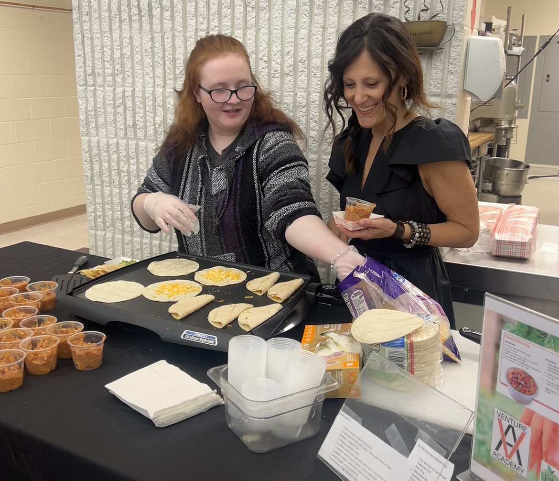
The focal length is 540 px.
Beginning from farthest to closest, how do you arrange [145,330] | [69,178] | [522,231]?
[69,178]
[522,231]
[145,330]

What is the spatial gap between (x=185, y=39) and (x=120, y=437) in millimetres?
2253

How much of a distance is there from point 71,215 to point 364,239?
5.33 metres

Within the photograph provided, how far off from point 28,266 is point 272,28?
60.0 inches

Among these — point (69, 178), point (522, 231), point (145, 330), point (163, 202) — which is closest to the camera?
point (145, 330)

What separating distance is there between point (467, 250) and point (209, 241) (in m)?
1.16

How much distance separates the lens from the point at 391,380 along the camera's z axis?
3.25 ft

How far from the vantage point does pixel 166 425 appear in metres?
1.09

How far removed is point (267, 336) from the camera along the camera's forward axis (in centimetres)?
134

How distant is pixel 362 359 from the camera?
117 cm

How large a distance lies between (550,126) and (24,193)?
7.94 m

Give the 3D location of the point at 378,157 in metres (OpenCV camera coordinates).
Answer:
(0.34, -0.28, 1.83)

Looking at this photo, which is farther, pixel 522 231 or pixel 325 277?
pixel 325 277

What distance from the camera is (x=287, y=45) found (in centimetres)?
252

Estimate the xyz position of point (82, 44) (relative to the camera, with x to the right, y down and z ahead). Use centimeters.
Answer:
(-116, -116, 316)

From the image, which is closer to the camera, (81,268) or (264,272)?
(264,272)

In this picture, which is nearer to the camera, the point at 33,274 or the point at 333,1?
the point at 33,274

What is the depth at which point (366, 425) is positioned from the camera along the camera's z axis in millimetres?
948

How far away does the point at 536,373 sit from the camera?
2.50ft

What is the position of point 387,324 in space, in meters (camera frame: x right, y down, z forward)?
(0.23, 0.18, 1.16)

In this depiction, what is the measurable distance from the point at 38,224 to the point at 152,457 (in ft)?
18.0

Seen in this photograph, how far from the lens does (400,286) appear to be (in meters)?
1.33

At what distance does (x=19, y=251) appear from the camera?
2.25 metres
